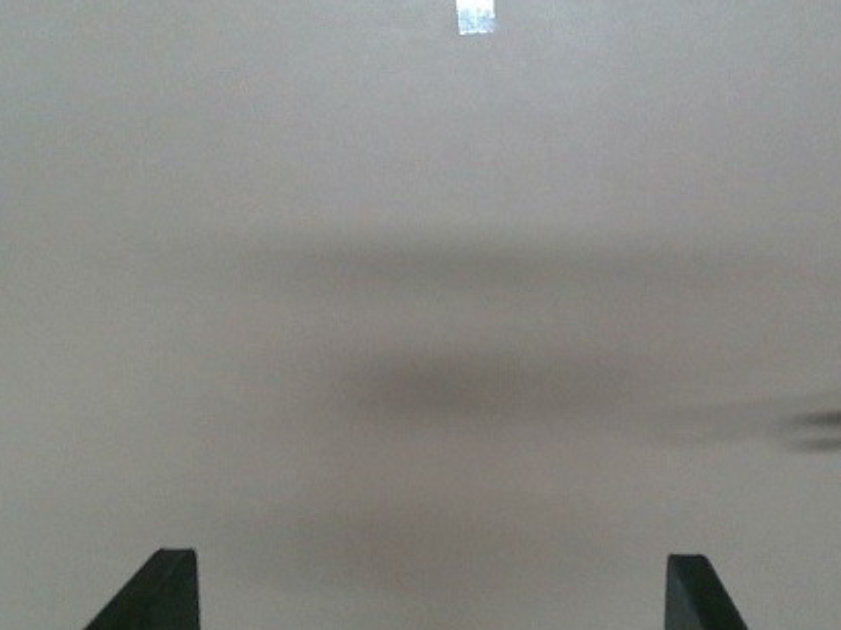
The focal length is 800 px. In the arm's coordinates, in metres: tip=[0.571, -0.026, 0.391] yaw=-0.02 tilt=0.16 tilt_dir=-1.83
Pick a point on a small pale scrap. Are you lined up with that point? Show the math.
Small pale scrap: at (475, 9)
Spot straight below the gripper: (491, 222)
Gap right in the picture ≈ -0.008 m
Gap up in the picture ≈ 0.142 m
Picture right, in the arm's axes = (cos(yaw), sin(yaw)) = (cos(-0.02), sin(-0.02)) = (1.000, -0.020)
Picture up, in the arm's axes = (-sin(yaw), cos(yaw)) = (0.020, 1.000)
Move = gap right × picture right + gap up × picture up = -0.008 × (1.000, -0.020) + 0.142 × (0.020, 1.000) = (-0.005, 0.142) m
Target = tip + move = (0.571, -0.026) + (-0.005, 0.142) = (0.566, 0.116) m
Distance to move = √((-0.005)² + 0.142²) = 0.142 m
Lined up (within 0.02 m)? 0.142 ≥ 0.02, so no
